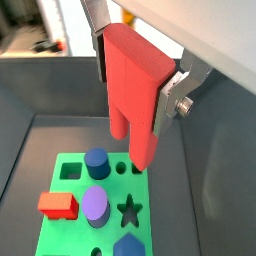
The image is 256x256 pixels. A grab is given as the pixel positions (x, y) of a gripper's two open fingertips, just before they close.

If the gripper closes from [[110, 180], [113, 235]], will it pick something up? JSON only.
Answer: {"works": false, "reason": "slips"}

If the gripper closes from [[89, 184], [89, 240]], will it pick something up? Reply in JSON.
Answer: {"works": true}

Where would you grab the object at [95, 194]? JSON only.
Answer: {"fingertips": [[81, 221], [112, 195]]}

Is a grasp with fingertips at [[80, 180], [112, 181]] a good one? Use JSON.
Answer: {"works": false, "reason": "slips"}

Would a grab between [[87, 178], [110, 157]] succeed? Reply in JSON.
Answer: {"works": true}

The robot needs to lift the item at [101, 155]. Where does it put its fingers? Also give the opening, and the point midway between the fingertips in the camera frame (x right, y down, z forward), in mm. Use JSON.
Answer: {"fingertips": [[83, 165], [113, 164]], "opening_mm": 71, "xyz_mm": [-63, 66, 367]}

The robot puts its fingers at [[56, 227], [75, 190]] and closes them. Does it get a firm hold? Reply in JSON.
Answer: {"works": true}

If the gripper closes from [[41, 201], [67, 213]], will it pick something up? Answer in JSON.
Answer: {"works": false, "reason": "finger_hits_object"}

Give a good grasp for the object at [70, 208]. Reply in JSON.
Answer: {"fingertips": [[39, 217], [81, 195]]}

